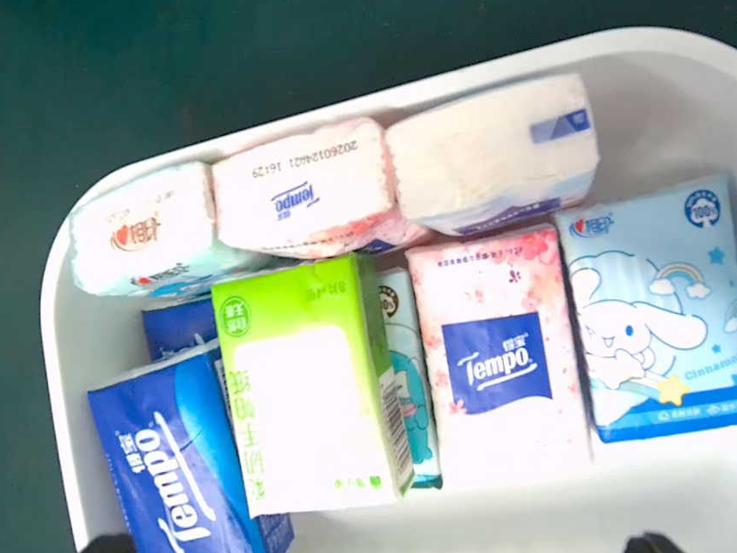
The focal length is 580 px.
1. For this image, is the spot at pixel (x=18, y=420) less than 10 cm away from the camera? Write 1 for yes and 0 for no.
0
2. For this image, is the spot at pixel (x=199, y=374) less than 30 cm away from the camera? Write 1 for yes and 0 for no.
1
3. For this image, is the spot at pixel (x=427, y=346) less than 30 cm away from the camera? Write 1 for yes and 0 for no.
1
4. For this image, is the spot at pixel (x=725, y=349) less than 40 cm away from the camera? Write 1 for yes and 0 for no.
1
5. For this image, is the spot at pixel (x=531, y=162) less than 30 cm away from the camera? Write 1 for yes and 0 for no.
1
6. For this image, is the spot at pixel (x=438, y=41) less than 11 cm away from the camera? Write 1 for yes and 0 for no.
0
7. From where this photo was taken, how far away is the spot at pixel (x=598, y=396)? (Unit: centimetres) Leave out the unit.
19.6
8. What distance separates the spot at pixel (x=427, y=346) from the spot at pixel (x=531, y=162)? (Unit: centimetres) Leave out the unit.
7.9
